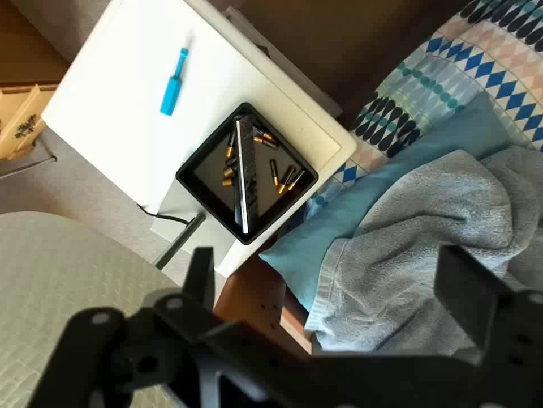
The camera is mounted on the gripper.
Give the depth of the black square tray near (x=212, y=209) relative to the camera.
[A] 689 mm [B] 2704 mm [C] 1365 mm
A
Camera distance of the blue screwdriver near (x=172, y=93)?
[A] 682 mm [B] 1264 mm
A
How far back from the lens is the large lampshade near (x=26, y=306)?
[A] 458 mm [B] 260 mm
B
